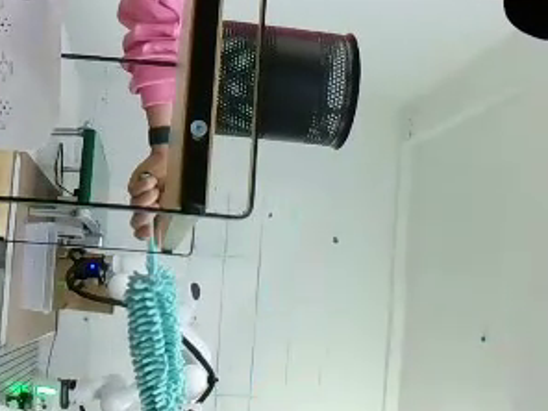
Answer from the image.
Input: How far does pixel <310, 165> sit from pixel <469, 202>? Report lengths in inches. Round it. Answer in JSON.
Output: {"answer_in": 55}
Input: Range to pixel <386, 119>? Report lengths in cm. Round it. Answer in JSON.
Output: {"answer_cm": 446}
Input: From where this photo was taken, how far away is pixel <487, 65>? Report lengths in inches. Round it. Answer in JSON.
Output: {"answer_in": 124}
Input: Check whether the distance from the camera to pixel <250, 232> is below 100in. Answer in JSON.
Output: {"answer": false}
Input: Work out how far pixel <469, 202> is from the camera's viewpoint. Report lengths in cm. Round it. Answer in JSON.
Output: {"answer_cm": 327}
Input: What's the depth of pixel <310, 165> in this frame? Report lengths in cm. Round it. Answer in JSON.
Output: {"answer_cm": 441}
